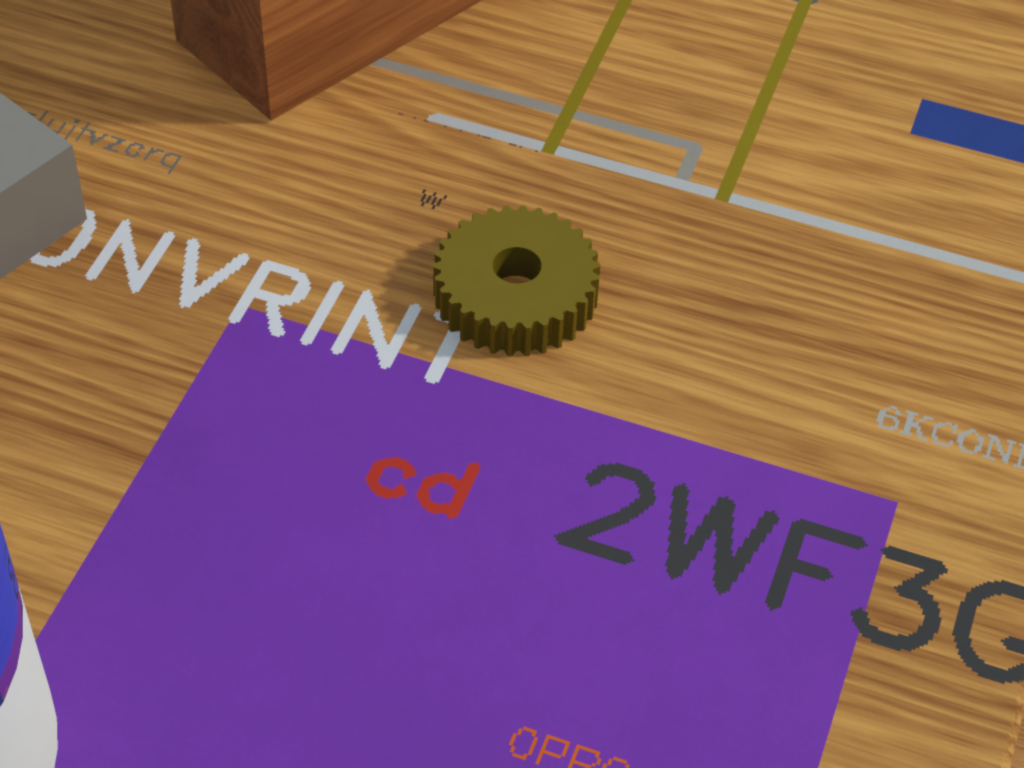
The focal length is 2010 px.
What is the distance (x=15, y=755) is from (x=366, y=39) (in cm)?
21.4

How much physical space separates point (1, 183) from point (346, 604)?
0.125m

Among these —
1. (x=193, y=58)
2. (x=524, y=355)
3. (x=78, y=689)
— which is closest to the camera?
(x=78, y=689)

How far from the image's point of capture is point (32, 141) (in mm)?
450

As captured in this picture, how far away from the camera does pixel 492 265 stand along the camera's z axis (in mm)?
450

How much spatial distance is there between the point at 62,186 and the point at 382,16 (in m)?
0.093

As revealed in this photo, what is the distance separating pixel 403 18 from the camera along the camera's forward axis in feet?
1.644

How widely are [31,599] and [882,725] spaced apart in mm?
170

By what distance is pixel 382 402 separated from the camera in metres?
0.435

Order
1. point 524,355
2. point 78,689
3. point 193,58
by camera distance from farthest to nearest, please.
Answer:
1. point 193,58
2. point 524,355
3. point 78,689

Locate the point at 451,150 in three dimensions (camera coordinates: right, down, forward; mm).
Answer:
(-15, -57, 485)

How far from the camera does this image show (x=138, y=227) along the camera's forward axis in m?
0.467

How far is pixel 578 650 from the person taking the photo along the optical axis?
0.397 m

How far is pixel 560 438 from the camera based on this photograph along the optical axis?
430 millimetres

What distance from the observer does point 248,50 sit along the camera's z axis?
0.478m

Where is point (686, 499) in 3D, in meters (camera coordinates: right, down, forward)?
(0.037, 0.024, 0.421)

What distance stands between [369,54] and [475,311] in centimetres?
9.4

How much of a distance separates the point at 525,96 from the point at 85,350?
12.9cm

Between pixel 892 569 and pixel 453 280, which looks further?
pixel 453 280

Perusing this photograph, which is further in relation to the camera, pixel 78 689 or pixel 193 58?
pixel 193 58

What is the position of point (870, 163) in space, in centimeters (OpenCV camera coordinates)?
(8.7, -5.3, 48.6)

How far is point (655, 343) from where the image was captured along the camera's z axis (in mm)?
448
